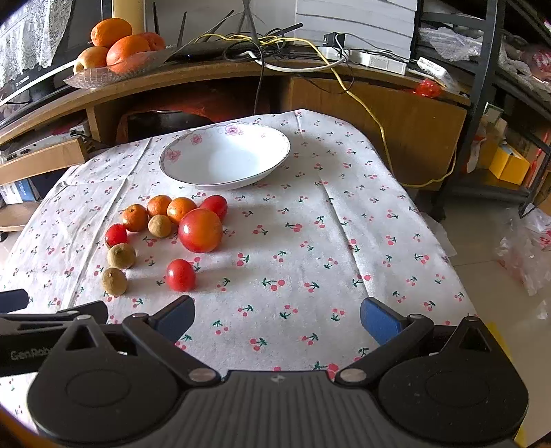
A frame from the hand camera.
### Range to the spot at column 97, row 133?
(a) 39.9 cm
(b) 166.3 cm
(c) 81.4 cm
(a) 39.9 cm

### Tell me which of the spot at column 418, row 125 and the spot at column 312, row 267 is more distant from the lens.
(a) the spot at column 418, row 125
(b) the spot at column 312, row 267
(a) the spot at column 418, row 125

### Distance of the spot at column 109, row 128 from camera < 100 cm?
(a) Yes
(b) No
(a) Yes

